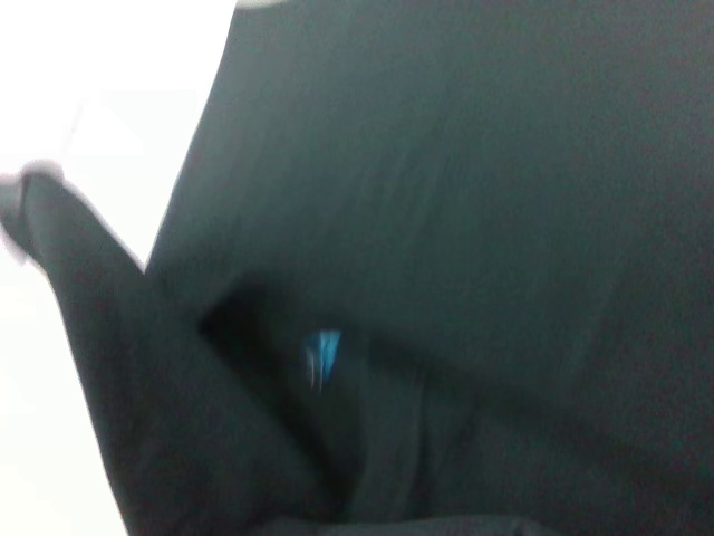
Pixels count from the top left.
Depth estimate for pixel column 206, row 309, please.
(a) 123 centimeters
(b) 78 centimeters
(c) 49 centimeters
(c)
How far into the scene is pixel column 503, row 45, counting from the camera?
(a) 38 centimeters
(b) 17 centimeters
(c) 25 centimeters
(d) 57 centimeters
(a)
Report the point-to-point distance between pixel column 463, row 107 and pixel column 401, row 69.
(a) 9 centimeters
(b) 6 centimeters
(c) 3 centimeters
(b)
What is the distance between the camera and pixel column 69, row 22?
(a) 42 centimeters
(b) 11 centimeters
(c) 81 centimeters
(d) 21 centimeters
(c)
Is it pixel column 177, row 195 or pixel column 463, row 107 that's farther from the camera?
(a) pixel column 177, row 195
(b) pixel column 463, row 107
(a)
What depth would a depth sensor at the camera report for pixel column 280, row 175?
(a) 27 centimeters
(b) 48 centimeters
(b)
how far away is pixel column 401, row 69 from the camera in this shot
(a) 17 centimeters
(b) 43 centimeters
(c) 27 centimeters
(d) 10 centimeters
(b)
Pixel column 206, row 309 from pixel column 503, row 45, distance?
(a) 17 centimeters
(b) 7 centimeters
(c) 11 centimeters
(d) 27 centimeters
(d)
